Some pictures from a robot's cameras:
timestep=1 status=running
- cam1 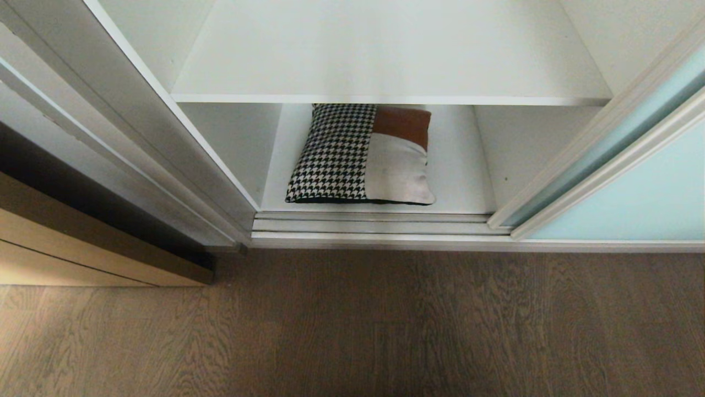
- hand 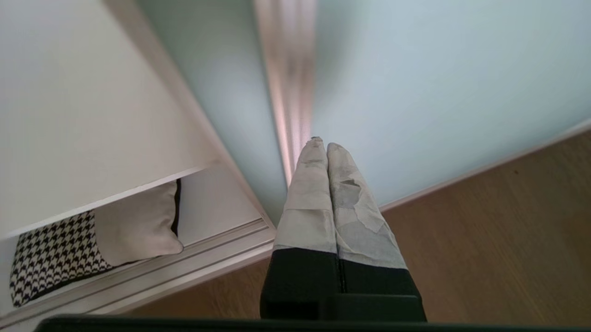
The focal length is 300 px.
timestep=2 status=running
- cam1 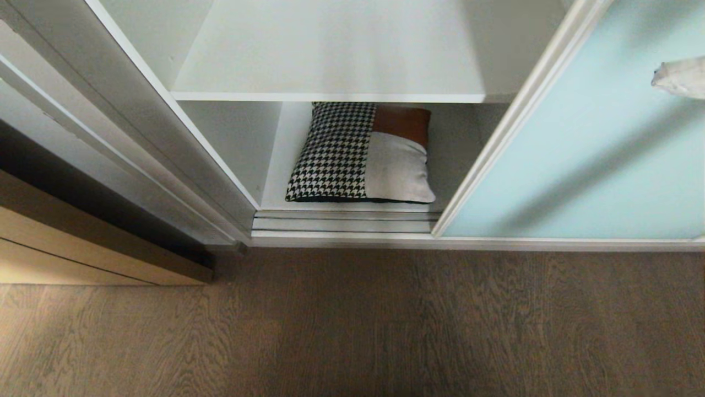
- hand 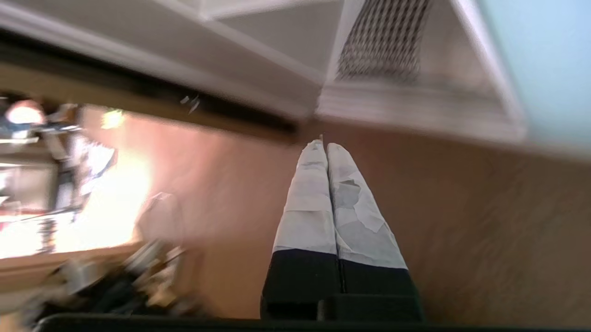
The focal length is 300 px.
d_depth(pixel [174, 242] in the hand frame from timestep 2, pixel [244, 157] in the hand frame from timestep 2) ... 38.1 centimetres
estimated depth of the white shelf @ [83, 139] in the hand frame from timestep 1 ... 43.5 centimetres
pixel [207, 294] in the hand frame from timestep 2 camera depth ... 145.0 centimetres
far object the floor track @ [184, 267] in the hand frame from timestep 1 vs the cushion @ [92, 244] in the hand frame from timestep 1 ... The floor track
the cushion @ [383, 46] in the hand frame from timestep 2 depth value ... 70.2 centimetres
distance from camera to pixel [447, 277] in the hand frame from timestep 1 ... 90.9 centimetres
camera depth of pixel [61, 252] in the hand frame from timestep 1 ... 71.3 centimetres
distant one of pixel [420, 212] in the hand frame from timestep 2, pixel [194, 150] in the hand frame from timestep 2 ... Pixel [194, 150] in the hand frame from timestep 2
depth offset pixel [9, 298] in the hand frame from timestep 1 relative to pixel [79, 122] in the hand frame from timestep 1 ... 34.7 centimetres
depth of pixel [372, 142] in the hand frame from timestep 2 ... 94.1 centimetres
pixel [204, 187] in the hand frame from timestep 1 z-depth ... 89.8 centimetres
